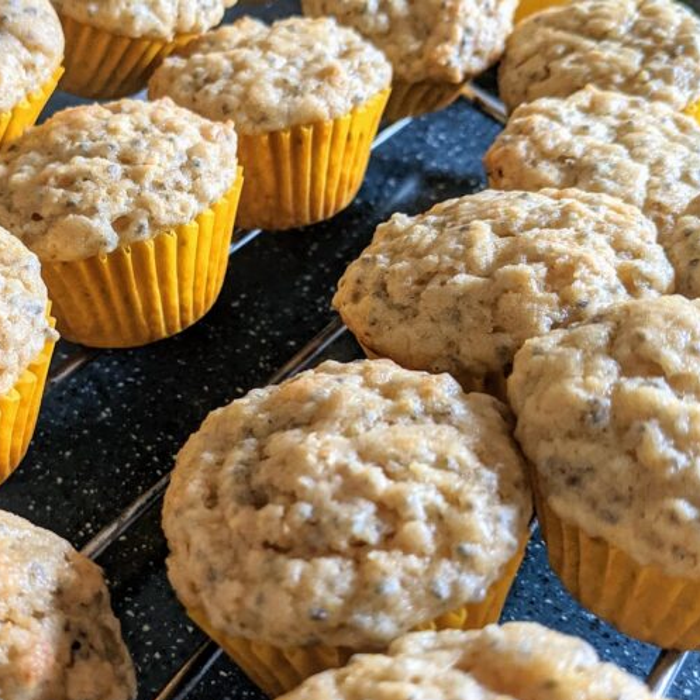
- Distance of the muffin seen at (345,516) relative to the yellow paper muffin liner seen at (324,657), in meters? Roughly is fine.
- The distance of the yellow paper muffin liner seen at (324,657) from the muffin seen at (345,516) is about 0.03 meters.
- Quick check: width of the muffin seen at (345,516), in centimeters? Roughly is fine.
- The width of the muffin seen at (345,516) is 7 centimeters.
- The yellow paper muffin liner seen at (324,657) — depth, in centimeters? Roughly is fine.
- The distance between the lens and the yellow paper muffin liner seen at (324,657) is 27 centimeters.
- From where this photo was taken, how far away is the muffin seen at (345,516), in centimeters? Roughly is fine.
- Looking through the camera, the muffin seen at (345,516) is about 27 centimeters away.
